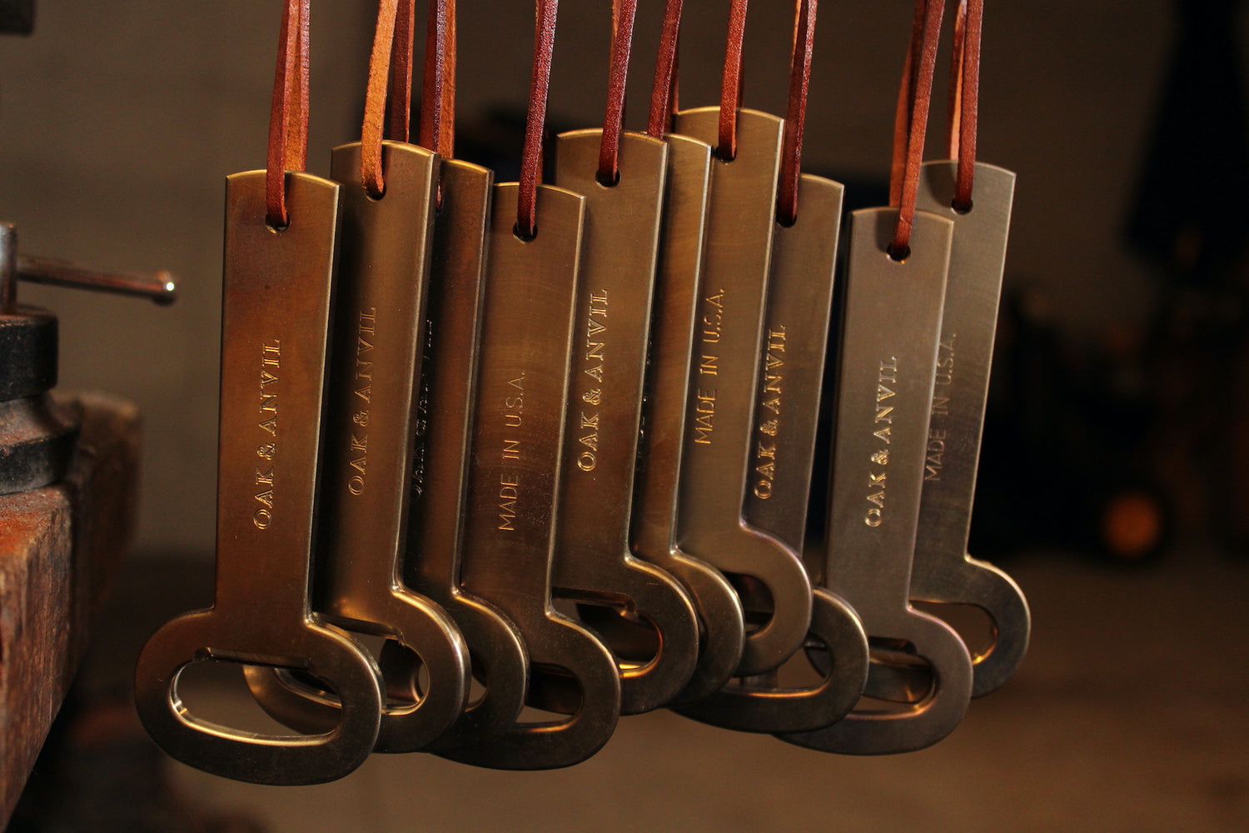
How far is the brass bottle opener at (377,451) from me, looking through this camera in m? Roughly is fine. The brass bottle opener at (377,451) sits about 0.34 m away.
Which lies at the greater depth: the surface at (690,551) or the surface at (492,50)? Looks like the surface at (492,50).
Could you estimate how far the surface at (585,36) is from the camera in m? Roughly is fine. It's about 0.43 m away.
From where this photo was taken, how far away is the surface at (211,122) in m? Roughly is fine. Somewhere near 0.45 m.
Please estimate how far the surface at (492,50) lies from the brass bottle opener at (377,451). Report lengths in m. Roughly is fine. Looks like 0.15 m.
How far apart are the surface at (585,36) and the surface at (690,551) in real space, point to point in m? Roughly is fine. About 0.16 m, straight-line.
